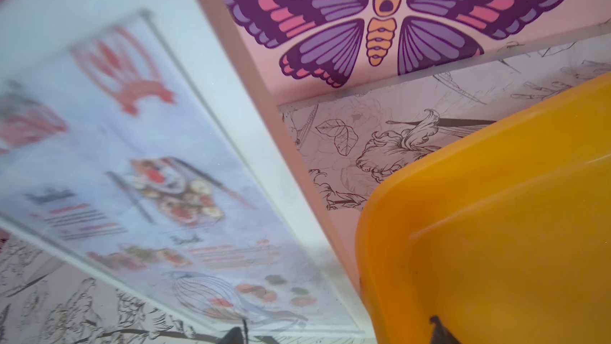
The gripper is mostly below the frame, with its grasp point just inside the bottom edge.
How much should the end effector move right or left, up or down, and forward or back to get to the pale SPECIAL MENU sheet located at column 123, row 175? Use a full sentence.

In gripper coordinates, the offset from the fingertips to the pale SPECIAL MENU sheet located at column 123, row 175 is 7.7 cm left, 5.7 cm up and 1.9 cm forward.

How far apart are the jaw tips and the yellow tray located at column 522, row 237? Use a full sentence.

The yellow tray located at column 522, row 237 sits 16.7 cm from the gripper's fingertips.

